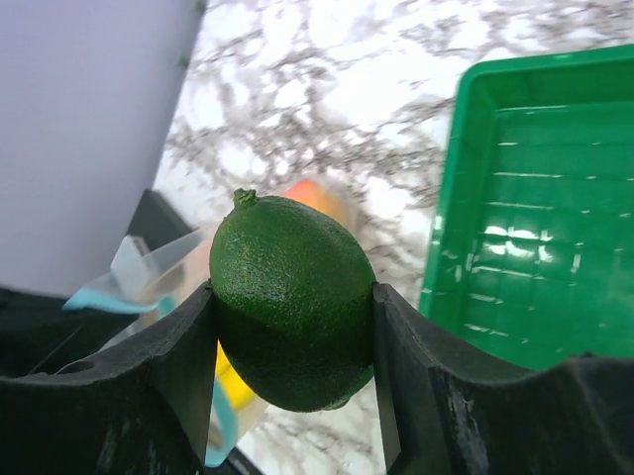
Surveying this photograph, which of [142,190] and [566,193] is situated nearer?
[566,193]

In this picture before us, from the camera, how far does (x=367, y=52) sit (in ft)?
1.468

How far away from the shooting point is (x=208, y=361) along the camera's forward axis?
11.2 cm

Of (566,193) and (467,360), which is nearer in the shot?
(467,360)

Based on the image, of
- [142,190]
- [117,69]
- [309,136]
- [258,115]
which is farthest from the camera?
[142,190]

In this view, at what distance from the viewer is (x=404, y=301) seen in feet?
0.389

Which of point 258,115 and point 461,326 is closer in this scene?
point 461,326

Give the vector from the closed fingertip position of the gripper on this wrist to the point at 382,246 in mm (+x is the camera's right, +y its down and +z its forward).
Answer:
(71, -13, 258)

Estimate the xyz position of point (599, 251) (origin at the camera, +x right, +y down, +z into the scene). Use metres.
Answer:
(0.214, 0.009, 0.293)

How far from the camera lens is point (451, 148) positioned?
31.1 cm

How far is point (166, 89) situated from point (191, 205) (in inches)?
10.10

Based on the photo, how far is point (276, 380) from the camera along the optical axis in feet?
0.410

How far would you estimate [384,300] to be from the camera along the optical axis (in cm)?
12.1

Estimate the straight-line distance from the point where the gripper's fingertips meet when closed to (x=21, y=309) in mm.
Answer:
223

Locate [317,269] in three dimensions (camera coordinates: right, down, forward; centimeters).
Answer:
(-0.1, 0.9, 12.2)

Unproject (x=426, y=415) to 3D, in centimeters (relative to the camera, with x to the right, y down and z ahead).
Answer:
(2.0, 3.2, 7.2)

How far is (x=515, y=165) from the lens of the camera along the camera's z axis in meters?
0.335

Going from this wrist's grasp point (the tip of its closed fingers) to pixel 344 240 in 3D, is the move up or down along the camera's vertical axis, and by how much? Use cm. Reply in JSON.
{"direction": "up", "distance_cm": 1.9}

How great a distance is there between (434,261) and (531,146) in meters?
0.135

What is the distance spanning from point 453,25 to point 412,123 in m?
0.104

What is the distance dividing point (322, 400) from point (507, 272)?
0.258m

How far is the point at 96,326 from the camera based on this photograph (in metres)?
0.278

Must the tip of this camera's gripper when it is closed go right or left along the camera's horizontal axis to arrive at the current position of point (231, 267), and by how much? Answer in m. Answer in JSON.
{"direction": "left", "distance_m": 0.023}

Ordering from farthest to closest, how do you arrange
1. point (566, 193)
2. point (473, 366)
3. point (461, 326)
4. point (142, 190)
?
point (142, 190) > point (461, 326) > point (566, 193) > point (473, 366)

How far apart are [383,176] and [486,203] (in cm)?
11.3

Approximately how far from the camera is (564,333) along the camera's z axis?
301 millimetres

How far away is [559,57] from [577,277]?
0.164 metres
